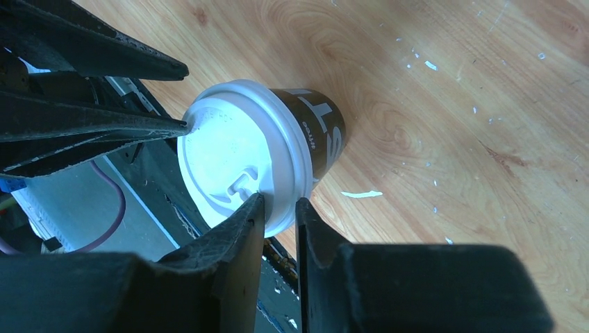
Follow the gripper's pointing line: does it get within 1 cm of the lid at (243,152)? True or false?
False.
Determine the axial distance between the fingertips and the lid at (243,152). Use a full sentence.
Measured along the approach axis, the fingertips are short of the lid at (243,152) by 1.7 cm.
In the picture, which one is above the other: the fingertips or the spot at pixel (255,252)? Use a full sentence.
In the picture, the fingertips are above the spot at pixel (255,252).
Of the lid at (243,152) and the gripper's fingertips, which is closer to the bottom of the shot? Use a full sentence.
The gripper's fingertips are closer to the bottom edge than the lid at (243,152).
